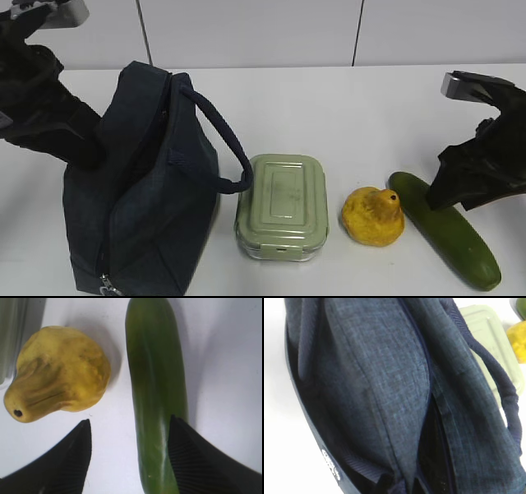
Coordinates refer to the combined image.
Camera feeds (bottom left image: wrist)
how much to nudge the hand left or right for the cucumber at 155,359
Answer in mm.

right by 19 millimetres

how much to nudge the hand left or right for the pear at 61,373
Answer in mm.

left by 47 millimetres

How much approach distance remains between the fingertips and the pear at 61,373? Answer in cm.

about 3.3 centimetres

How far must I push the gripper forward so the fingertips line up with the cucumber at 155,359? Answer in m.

about 0.035 metres

